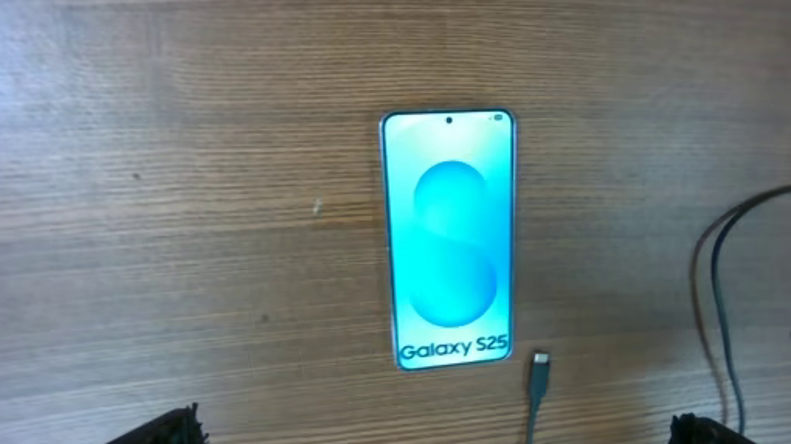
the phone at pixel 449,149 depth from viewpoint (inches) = 10.3
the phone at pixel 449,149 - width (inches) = 2.7
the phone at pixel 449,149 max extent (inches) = 5.6
